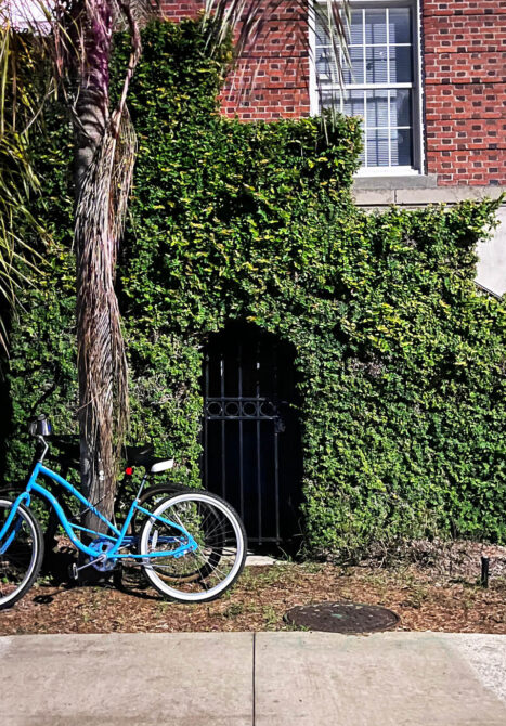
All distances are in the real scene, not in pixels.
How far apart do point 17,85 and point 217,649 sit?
13.3 ft

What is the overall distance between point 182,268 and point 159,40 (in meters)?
1.90

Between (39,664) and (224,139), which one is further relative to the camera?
(224,139)

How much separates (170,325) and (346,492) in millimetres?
1984

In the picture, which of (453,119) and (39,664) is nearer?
(39,664)

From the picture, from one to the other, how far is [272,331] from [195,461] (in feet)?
4.07

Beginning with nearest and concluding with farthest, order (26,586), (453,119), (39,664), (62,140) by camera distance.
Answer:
(39,664), (26,586), (62,140), (453,119)

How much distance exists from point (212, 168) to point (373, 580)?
3.50 metres

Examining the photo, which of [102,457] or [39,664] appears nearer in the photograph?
[39,664]

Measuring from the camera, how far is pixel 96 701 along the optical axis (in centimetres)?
457

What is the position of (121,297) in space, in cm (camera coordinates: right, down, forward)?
(-110, -55, 762)

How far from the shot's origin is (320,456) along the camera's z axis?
298 inches

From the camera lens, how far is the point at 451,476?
24.9 ft

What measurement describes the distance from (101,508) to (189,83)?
3508 millimetres

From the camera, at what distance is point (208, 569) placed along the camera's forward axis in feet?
22.7

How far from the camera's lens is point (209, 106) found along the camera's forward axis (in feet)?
24.7

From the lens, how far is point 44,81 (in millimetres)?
6556

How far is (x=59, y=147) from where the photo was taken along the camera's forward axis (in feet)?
24.7

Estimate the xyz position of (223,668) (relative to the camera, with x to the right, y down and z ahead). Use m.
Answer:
(-0.16, 1.66, 5.07)

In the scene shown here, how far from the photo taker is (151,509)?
6.67 meters

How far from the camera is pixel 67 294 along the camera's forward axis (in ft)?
24.6

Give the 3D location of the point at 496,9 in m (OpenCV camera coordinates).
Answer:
(2.81, -4.07, 10.40)

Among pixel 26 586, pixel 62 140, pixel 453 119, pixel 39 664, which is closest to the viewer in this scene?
pixel 39 664
